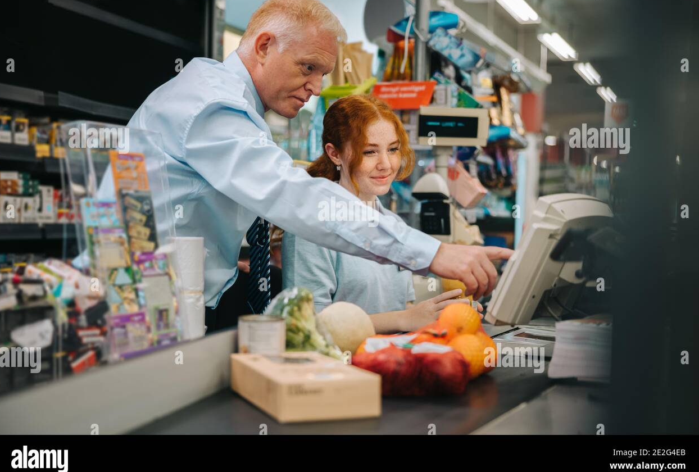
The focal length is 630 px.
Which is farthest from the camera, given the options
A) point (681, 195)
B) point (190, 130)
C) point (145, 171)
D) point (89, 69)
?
point (89, 69)

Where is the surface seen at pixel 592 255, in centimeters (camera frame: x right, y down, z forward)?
(62, 5, 159)

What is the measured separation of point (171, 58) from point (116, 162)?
3.22 meters

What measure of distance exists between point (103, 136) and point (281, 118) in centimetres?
454

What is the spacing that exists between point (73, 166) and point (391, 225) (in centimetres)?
75

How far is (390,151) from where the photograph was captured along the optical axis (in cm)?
255

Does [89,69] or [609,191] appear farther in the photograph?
[89,69]

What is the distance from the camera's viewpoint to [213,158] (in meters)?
1.74

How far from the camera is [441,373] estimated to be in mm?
1315

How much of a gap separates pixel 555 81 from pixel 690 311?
574 centimetres

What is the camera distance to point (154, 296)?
1235 mm

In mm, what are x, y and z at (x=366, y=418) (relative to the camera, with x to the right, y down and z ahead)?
(31, 329, 1131)

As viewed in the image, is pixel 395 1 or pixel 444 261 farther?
pixel 395 1

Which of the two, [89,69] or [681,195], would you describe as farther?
[89,69]

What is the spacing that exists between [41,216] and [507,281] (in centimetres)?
287

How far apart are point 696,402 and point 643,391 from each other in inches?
6.6

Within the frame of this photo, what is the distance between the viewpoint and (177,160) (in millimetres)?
1918

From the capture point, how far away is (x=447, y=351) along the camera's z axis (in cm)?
136

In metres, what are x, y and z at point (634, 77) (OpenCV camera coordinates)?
(0.45, -0.25, 0.99)

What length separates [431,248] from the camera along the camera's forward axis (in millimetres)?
1537

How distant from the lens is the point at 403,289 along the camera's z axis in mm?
2668

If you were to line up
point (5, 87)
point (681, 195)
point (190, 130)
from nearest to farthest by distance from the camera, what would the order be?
point (681, 195), point (190, 130), point (5, 87)

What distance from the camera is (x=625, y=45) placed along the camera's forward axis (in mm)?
992
